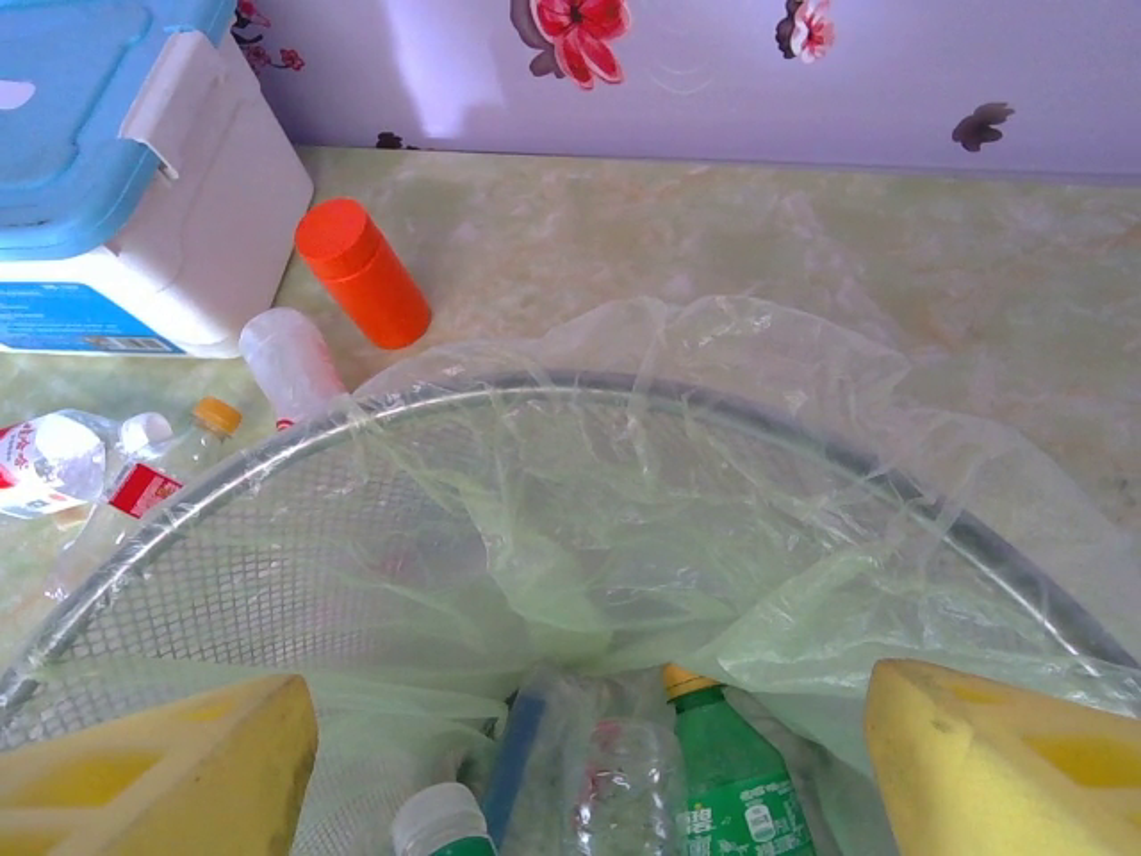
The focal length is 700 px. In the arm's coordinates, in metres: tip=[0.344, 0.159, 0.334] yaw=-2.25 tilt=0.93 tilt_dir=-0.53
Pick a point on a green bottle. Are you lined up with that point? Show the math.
Green bottle: pixel (746, 812)
Going straight down, the gripper lands at: (700, 764)
Gap right in the picture ≈ 0.019 m
Gap up in the picture ≈ -0.021 m
Picture right, in the arm's axes = (cos(yaw), sin(yaw)) = (cos(-2.25), sin(-2.25)) = (-0.628, -0.778)
Picture up, in the arm's axes = (-sin(yaw), cos(yaw)) = (0.778, -0.628)
Move = gap right × picture right + gap up × picture up = 0.019 × (-0.628, -0.778) + (-0.021) × (0.778, -0.628) = (-0.028, -0.002) m
Goal = tip + move = (0.344, 0.159) + (-0.028, -0.002) = (0.316, 0.157) m
Length of the move = √((-0.028)² + (-0.002)²) = 0.028 m
Lined up (within 0.02 m)? 0.028 ≥ 0.02, so no
